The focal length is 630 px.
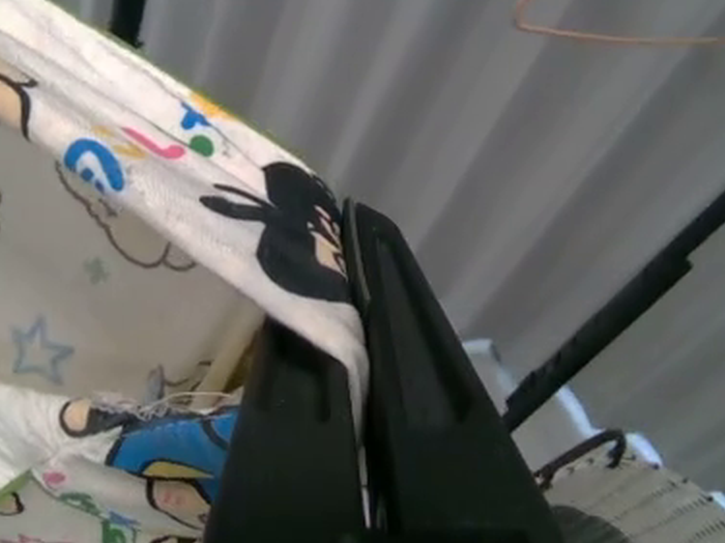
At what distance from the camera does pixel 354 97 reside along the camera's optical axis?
4.372 ft

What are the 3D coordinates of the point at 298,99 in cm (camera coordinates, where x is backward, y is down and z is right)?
(-138.8, -38.9, -14.4)

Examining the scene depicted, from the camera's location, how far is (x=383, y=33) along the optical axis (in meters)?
1.241

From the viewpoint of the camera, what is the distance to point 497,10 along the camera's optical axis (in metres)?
1.145

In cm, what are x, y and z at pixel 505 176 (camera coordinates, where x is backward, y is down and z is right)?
(-130.5, -19.5, 28.7)

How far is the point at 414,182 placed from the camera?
1.389 metres

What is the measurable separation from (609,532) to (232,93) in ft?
3.763

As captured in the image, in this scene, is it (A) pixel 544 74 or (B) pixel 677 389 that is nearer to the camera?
(A) pixel 544 74

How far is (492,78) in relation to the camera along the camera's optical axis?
3.977 feet

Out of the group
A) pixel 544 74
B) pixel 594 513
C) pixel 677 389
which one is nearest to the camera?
pixel 594 513

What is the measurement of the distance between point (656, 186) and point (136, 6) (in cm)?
94.5

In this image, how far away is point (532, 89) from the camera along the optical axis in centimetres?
119.4

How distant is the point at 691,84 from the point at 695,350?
55.3 cm

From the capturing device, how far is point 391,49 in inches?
49.18

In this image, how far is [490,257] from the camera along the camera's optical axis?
55.31 inches

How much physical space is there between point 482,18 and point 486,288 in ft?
1.906

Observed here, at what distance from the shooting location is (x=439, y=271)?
1.479m

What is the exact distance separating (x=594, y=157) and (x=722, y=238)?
0.865 ft

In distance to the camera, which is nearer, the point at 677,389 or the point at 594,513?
the point at 594,513

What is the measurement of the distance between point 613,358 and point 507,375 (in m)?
0.233

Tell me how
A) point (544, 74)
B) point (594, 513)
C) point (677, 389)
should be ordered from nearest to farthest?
point (594, 513) → point (544, 74) → point (677, 389)

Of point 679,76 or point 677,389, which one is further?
point 677,389

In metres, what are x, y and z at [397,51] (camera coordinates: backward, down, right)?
(-1.249, -0.443, 0.068)
